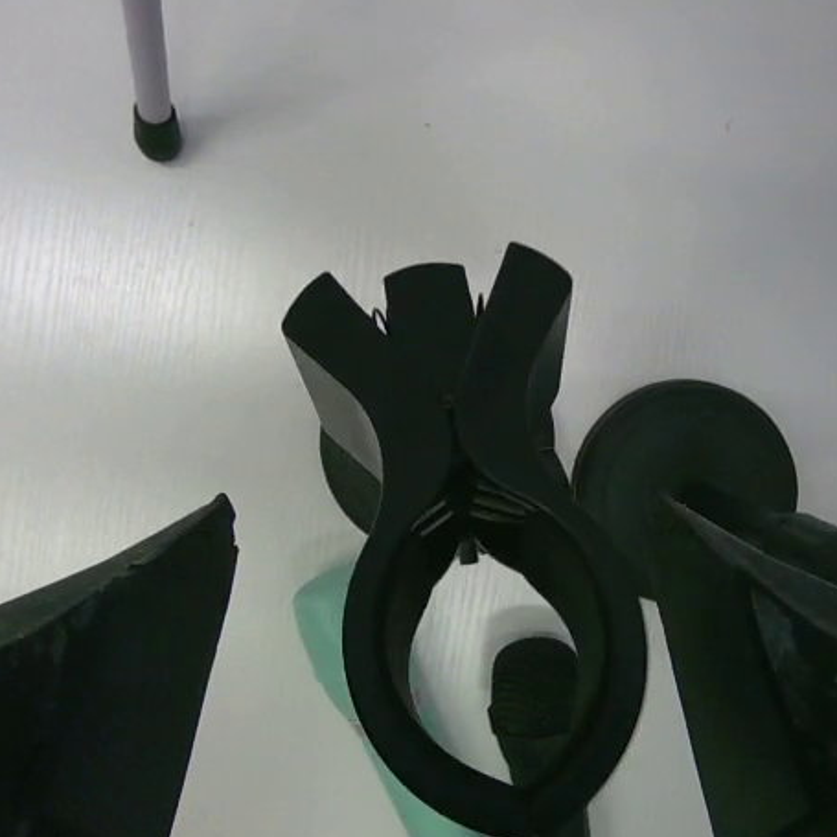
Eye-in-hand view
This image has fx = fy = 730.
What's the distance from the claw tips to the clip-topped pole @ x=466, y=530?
0.6 inches
